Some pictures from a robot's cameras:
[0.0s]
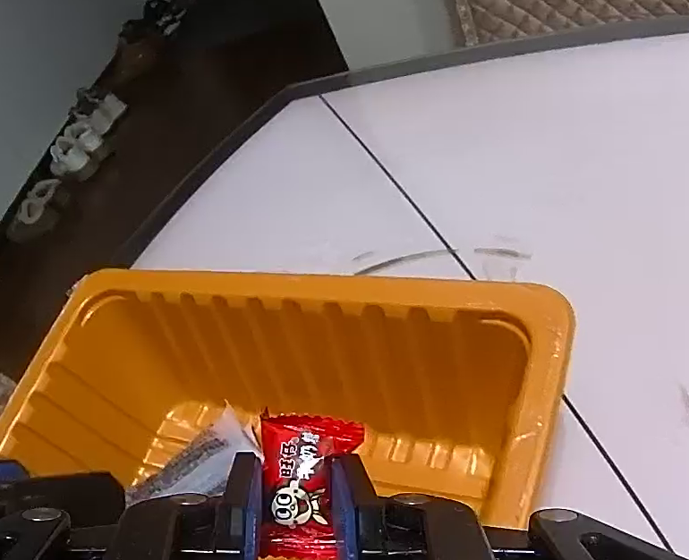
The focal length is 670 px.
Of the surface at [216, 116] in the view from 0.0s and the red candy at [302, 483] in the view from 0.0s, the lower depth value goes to the red candy at [302, 483] in the view from 0.0s.
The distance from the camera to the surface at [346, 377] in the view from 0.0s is 9.8 inches.
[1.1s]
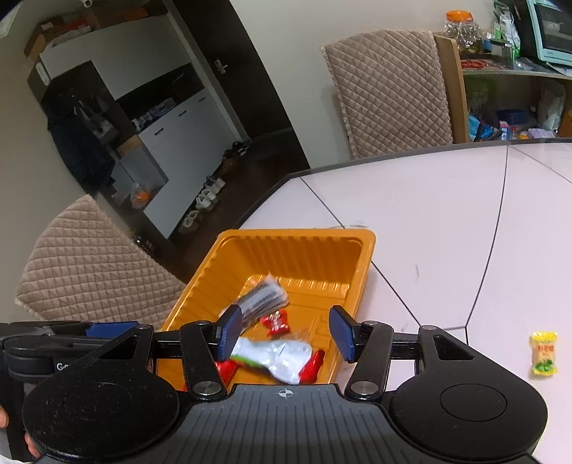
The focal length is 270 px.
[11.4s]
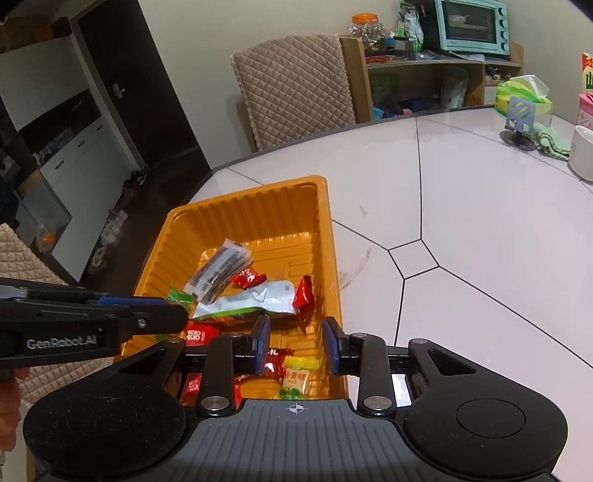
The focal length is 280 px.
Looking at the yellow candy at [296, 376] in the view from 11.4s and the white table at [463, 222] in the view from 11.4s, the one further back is the white table.
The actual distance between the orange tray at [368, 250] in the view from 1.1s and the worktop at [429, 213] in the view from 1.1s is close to 6.1 inches.
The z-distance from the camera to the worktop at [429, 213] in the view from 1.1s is 13.1 inches.
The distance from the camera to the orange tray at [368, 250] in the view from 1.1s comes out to 9.8 inches.
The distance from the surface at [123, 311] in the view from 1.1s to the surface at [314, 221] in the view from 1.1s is 28.9 inches.
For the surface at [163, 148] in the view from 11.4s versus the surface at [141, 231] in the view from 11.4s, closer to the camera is the surface at [141, 231] in the view from 11.4s.
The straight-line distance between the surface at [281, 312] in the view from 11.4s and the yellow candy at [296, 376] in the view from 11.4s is 2.3 inches.
